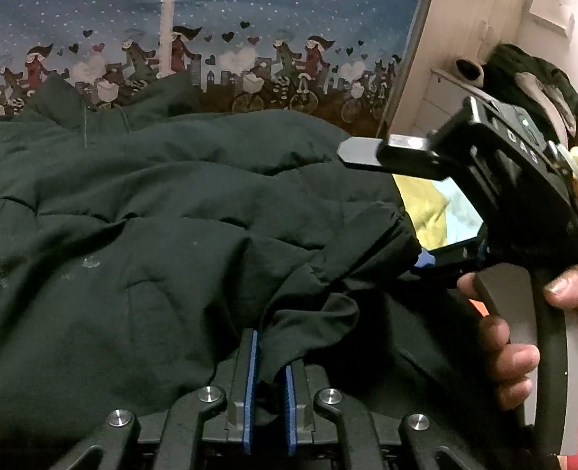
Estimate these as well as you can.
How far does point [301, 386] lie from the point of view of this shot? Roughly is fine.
Roughly 8 centimeters from the viewpoint.
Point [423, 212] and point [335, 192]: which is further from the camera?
Probably point [423, 212].
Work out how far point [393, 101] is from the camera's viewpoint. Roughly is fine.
Somewhere near 101 centimeters.
